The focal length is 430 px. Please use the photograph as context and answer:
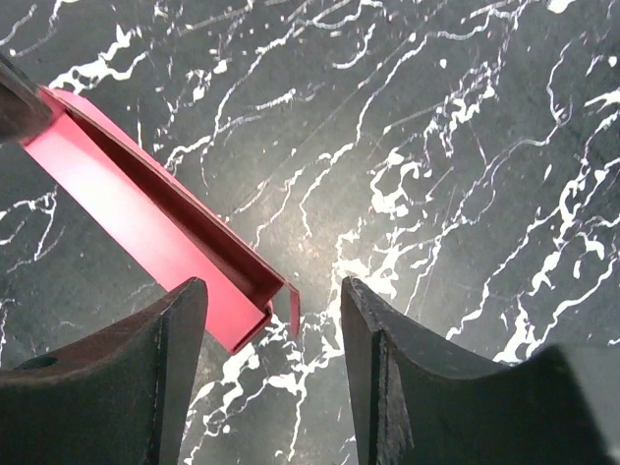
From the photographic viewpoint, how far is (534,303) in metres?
0.288

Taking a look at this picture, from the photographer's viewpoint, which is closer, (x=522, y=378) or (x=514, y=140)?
(x=522, y=378)

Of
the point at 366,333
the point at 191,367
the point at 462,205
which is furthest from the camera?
the point at 462,205

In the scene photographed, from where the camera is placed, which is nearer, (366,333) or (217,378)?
(366,333)

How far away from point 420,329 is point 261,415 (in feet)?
0.634

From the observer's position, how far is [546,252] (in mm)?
291

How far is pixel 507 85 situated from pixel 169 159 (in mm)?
230

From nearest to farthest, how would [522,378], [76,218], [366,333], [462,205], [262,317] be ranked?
[522,378], [366,333], [262,317], [76,218], [462,205]

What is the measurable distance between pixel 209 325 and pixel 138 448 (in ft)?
0.346

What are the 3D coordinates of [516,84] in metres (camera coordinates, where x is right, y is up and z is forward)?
(0.140, 0.101, 0.294)

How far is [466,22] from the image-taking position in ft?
0.955

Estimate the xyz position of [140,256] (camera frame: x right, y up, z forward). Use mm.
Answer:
(-73, -10, 180)

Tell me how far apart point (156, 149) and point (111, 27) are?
0.081 metres

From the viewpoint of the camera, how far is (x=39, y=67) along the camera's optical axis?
9.77 inches

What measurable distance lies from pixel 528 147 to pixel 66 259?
30.5 centimetres

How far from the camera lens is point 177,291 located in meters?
0.124

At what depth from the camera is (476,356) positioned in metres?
0.078

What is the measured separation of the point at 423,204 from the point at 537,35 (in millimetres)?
146

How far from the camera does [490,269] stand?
0.285m

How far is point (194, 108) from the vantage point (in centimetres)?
26.1

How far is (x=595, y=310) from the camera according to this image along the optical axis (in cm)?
29.5

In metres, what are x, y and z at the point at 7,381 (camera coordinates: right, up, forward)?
(-0.030, -0.015, 0.041)

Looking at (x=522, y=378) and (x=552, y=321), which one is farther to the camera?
(x=552, y=321)
